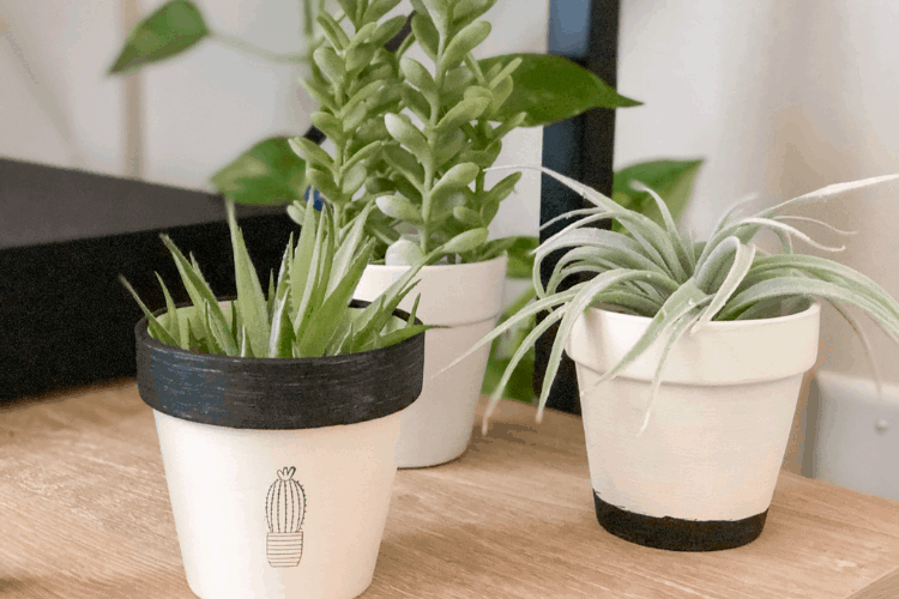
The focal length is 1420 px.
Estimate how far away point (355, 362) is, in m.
0.46
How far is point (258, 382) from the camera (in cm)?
45.5
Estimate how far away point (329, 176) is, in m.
0.61
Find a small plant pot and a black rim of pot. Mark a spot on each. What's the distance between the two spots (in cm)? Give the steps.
Small plant pot: pixel (691, 425), depth ≈ 51.4 cm
Black rim of pot: pixel (278, 383), depth ≈ 45.5 cm
Difference across the image ≈ 14.3 cm
Depth difference = 51.4 − 45.5 = 5.9 cm
Total distance = √(difference across the image² + depth difference²) = √(14.3² + 5.9²) = 15.5 cm
